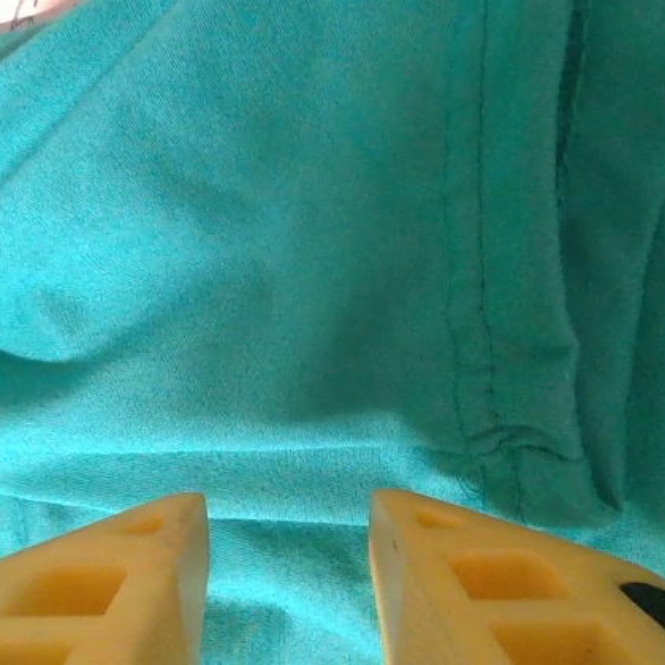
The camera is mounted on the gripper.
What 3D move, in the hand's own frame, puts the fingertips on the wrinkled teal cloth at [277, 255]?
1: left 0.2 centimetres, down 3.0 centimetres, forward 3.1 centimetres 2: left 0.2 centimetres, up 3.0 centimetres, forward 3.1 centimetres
2
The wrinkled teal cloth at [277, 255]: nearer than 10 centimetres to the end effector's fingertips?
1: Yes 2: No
1
